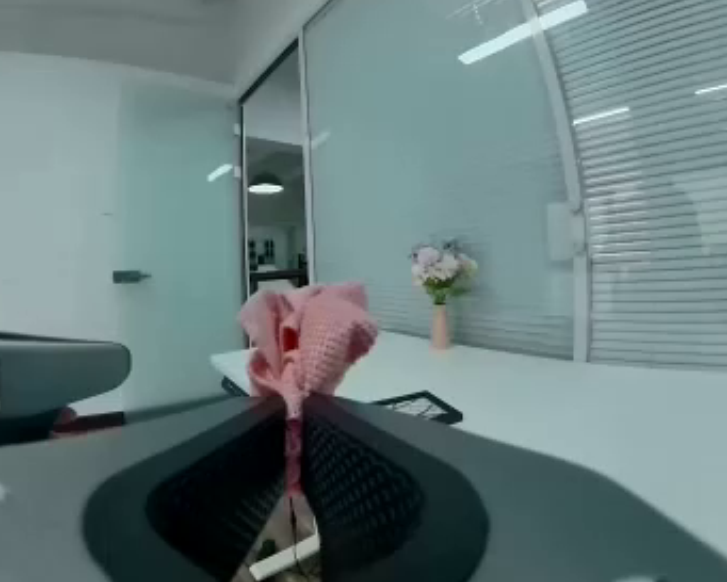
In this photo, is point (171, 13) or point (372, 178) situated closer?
point (372, 178)

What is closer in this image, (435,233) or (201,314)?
(435,233)

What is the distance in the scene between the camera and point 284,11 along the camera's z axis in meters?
1.541

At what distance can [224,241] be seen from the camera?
2.110m

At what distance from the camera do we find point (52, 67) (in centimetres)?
117.3

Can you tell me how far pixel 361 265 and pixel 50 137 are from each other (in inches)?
81.95

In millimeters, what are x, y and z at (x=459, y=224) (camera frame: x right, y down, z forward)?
(295, -194, 970)

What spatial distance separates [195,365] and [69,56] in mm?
2377

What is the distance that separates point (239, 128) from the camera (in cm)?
214.7

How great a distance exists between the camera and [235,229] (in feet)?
7.103

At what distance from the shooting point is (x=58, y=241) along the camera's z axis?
4.506ft

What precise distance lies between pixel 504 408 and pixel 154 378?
2.030m

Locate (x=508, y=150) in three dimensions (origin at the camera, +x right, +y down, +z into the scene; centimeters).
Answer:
(41.3, -37.1, 82.3)

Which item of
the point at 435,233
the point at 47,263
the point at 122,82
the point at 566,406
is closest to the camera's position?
the point at 566,406

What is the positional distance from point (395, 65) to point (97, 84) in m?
2.021

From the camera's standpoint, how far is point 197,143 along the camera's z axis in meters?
1.935

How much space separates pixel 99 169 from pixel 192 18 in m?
1.588

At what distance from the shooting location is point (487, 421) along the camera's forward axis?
0.524m

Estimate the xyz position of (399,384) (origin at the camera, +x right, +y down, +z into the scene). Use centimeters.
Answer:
(8.0, 20.1, 70.2)

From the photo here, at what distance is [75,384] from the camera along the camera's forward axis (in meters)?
0.113

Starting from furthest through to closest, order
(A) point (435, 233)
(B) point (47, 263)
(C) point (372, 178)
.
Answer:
(B) point (47, 263), (C) point (372, 178), (A) point (435, 233)

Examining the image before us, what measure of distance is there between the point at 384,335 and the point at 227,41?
2699 millimetres

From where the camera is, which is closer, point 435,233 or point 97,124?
point 435,233
